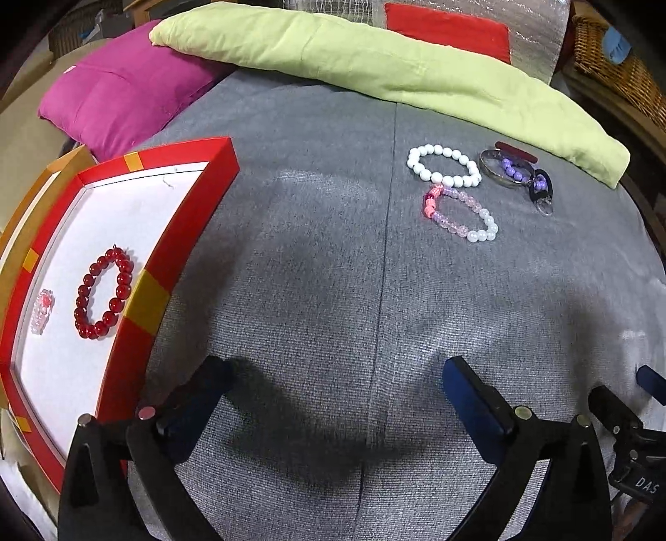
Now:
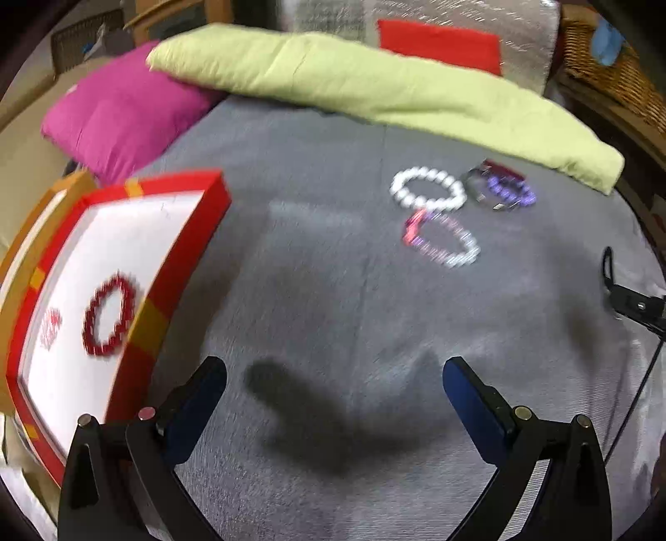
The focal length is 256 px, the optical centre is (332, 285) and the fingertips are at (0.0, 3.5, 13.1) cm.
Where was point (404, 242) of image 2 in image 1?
[423, 215]
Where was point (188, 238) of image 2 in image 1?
[191, 208]
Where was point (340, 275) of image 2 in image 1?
[358, 247]
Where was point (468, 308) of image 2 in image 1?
[491, 285]
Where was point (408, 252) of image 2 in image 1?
[428, 227]
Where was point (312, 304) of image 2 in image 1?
[329, 277]
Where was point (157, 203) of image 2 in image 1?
[158, 175]
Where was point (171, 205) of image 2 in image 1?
[173, 176]
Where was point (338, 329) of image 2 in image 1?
[359, 304]
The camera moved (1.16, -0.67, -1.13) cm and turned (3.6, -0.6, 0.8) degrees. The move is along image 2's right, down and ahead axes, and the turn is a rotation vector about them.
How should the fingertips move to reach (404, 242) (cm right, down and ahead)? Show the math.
Same point in image 1: (423, 215)
Lens distortion: too large to triangulate
Depth ≈ 17.2 cm
Right of the camera ≈ 5.0 cm
Down from the camera ≈ -3.0 cm
Offset = (right, down, depth) - fingertips = (5.0, -3.0, 17.2) - (0.0, 3.5, 13.1) = (5.0, -6.5, 4.1) cm
Would closing now pinch that exact spot? no
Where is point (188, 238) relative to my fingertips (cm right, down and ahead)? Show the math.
Same point in image 1: (191, 208)
Lens distortion: too large to triangulate
Depth ≈ 14.4 cm
Right of the camera ≈ -9.3 cm
Down from the camera ≈ -3.0 cm
Offset = (right, down, depth) - fingertips = (-9.3, -3.0, 14.4) - (0.0, 3.5, 13.1) = (-9.3, -6.5, 1.3) cm
Would closing now pinch that exact spot? no
